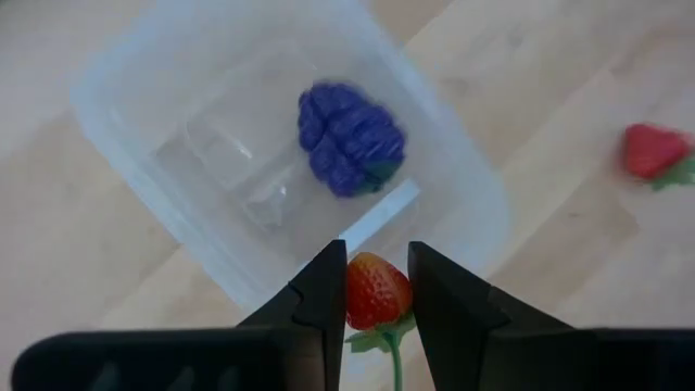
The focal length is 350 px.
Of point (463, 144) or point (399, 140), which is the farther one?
point (463, 144)

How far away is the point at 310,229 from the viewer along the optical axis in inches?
7.99

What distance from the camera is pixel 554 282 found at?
221 mm

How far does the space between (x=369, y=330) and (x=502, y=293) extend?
42 mm

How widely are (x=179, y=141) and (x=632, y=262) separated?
290 millimetres

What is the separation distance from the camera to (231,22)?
19.6cm

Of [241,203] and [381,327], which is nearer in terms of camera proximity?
[381,327]

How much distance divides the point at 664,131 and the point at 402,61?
0.526ft

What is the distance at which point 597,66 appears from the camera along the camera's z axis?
0.22 m

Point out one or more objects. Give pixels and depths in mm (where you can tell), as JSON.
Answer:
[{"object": "clear tupperware", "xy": [142, 76]}, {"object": "small red strawberry", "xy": [378, 291], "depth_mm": 96}]

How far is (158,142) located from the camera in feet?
0.63

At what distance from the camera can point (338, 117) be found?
0.16m

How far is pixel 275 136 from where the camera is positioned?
200mm

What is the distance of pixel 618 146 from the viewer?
0.739 feet

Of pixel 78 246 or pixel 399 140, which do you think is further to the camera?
pixel 78 246

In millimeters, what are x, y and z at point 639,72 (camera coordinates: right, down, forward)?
(188, -83, 226)

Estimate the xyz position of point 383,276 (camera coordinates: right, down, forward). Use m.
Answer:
(0.009, 0.022, 0.098)

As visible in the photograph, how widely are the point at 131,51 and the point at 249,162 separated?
0.09 metres
